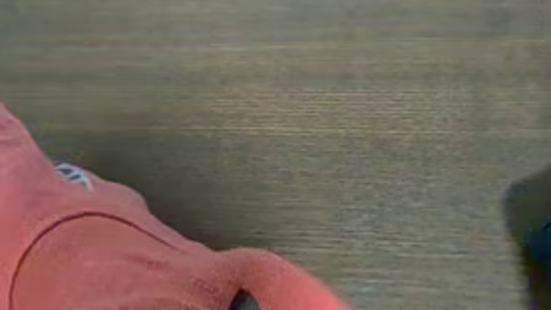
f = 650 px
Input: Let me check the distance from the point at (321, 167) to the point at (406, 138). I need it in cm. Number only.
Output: 5.5
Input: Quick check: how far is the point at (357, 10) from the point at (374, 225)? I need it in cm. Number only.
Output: 14.2
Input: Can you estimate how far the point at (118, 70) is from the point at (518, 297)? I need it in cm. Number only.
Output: 27.5
